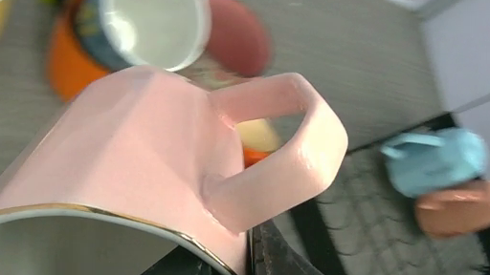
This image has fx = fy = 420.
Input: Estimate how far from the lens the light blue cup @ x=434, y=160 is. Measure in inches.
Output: The depth is 22.3 inches.
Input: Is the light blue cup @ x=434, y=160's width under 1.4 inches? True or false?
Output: false
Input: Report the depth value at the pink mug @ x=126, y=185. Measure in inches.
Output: Close to 3.6 inches.
